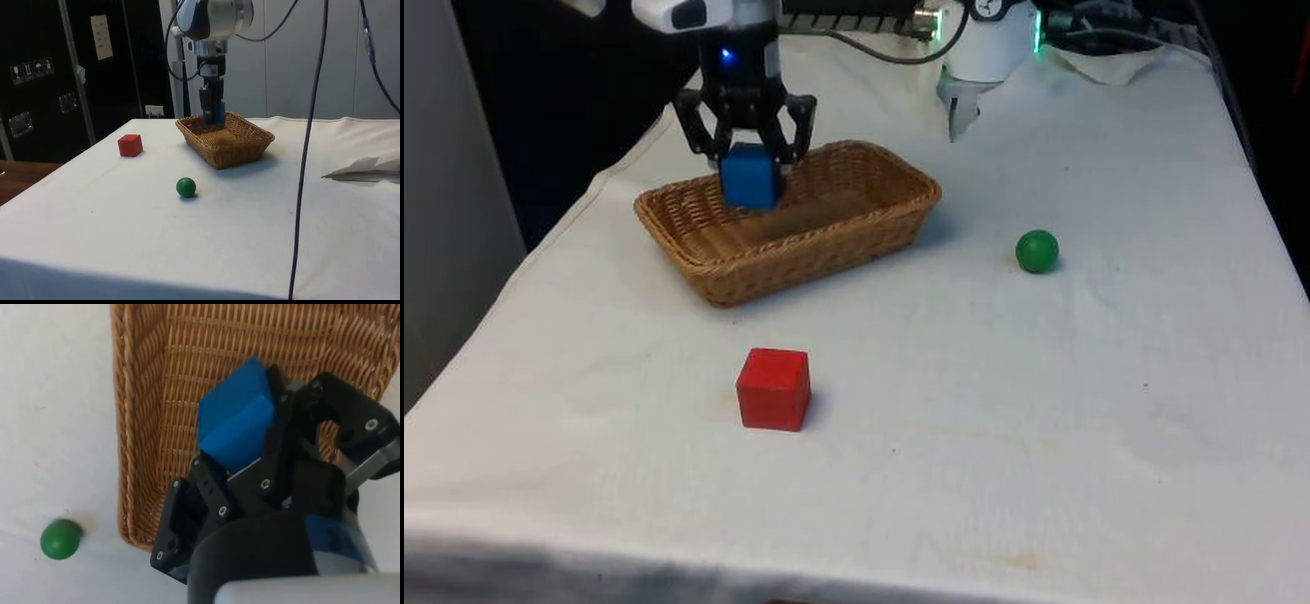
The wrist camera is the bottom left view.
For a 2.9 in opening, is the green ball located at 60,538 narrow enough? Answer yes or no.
yes

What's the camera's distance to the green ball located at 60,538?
Estimated at 42.8 cm.

